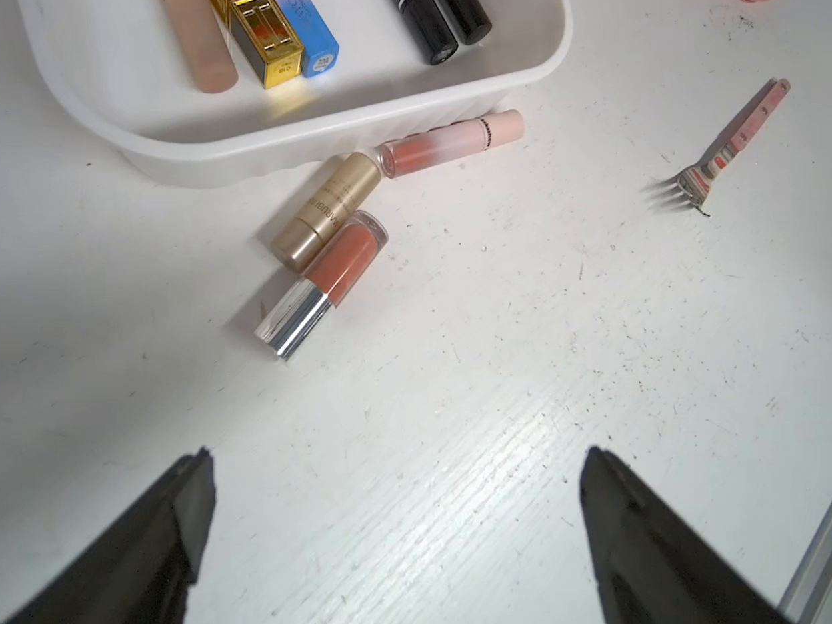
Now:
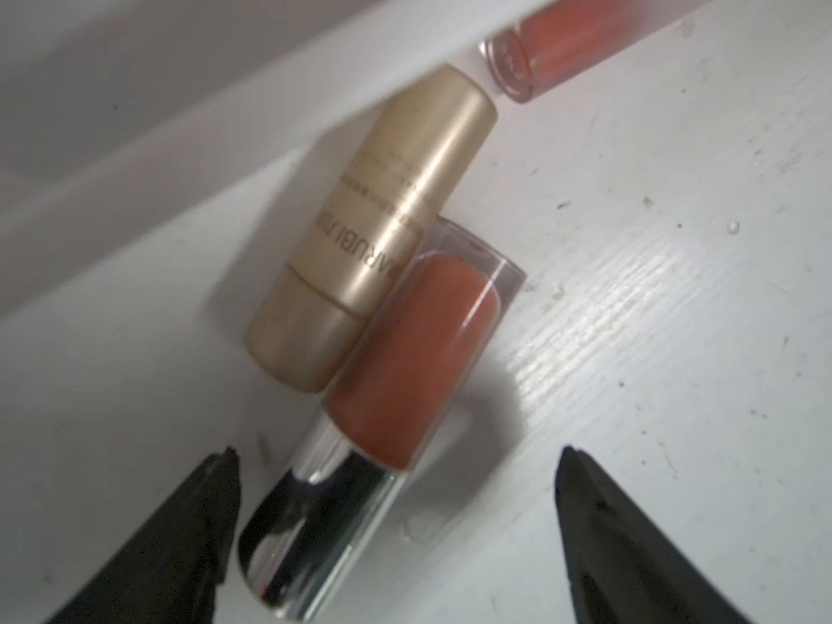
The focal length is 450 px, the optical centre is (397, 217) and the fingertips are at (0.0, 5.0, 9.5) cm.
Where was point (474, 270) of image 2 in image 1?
[369, 230]
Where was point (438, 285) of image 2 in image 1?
[355, 233]
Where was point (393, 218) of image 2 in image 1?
[340, 203]
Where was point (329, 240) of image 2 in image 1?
[314, 207]
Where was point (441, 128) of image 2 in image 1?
[360, 174]
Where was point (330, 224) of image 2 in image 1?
[315, 202]
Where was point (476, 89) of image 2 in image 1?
[374, 165]
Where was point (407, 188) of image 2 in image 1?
[346, 193]
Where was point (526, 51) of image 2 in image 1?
[393, 157]
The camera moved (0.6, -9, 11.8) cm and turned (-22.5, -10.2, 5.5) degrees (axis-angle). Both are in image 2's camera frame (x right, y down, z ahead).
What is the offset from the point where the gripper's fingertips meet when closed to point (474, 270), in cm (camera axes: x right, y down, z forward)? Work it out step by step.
Match in image 1: (369, 230)
Lens distortion: small
Without the rotation = (369, 230) rotated by (22.5, 10.2, -5.5) degrees = (444, 44)
Shift in y = 44 − 270 = -226 px
Pixels from centre = 44 − 217 = -173 px
Depth = (focal length × move down − pixels from centre × move ahead) / shift = (450 × (-9) − (-173) × 11.8) / (-226) = (-4050 − (-2041.4)) / (-226) = -2008.6 / (-226) = 8.9 cm
Right of the camera = (x − centre x) × depth / focal length = (474 − 397) × 8.9 / 450 = 1.5 cm
Down from the camera = (y − centre y) × depth / focal length = (270 − 217) × 8.9 / 450 = 1.0 cm
From the fingertips = (right, down, depth) − fingertips = (1.5, 1.0, 8.9) − (0.0, 5.0, 9.5) = (1.5, -4.0, -0.6) cm
Would the fingertips close on that exact spot? no
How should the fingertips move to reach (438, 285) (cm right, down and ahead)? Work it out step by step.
Match in image 1: (355, 233)
Lens distortion: small
Without the rotation = (355, 233) rotated by (22.5, 10.2, -5.5) degrees = (429, 49)
Shift in y = 49 − 285 = -236 px
Pixels from centre = 49 − 217 = -168 px
Depth = (focal length × move down − pixels from centre × move ahead) / shift = (450 × (-9) − (-168) × 11.8) / (-236) = (-4050 − (-1982.4)) / (-236) = -2067.6 / (-236) = 8.8 cm
Right of the camera = (x − centre x) × depth / focal length = (438 − 397) × 8.8 / 450 = 0.8 cm
Down from the camera = (y − centre y) × depth / focal length = (285 − 217) × 8.8 / 450 = 1.3 cm
From the fingertips = (right, down, depth) − fingertips = (0.8, 1.3, 8.8) − (0.0, 5.0, 9.5) = (0.8, -3.7, -0.7) cm
Would the fingertips close on that exact spot? no
